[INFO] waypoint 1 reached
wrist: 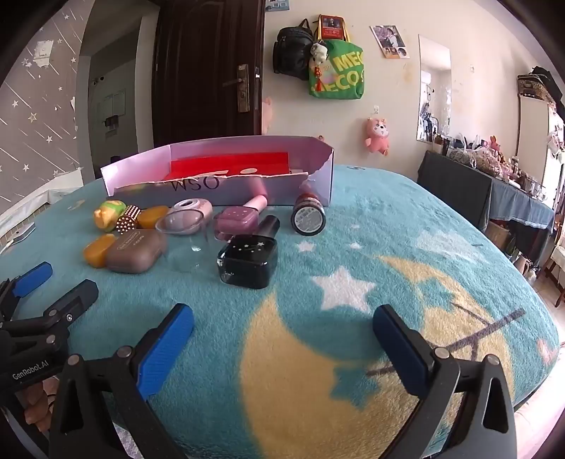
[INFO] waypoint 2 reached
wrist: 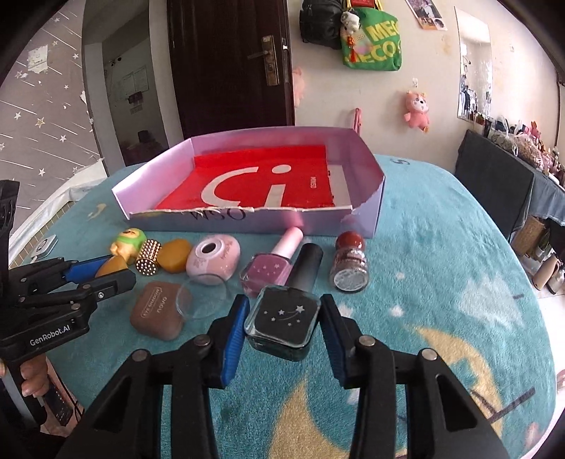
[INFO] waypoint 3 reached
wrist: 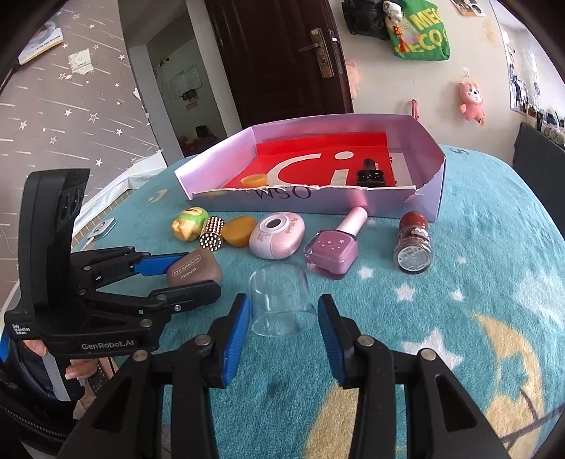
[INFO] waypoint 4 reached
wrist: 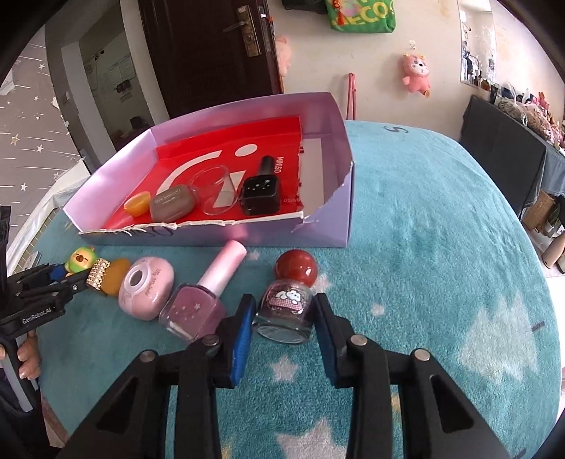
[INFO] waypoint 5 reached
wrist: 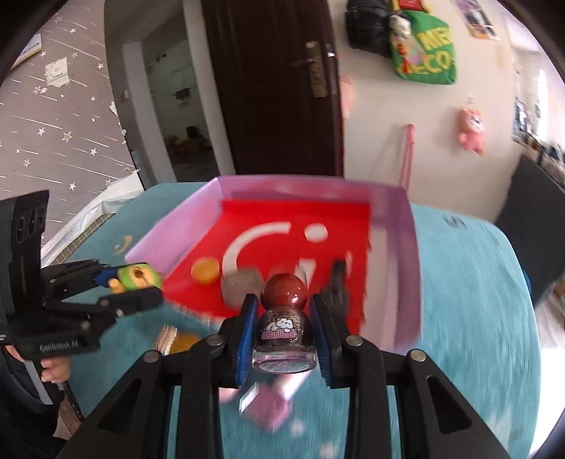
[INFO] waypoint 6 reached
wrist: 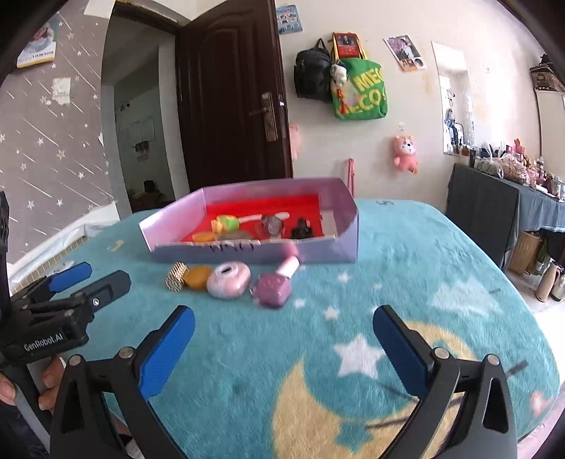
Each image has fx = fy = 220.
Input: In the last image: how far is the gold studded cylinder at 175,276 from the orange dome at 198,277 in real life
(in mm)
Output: 29
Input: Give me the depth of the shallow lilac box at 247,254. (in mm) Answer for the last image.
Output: 268
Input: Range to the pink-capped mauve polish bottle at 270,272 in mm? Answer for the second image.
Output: 160
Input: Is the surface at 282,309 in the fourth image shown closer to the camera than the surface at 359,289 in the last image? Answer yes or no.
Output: Yes.
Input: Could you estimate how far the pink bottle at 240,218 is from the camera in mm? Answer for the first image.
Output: 174
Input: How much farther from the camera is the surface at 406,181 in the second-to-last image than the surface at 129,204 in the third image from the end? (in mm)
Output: 836
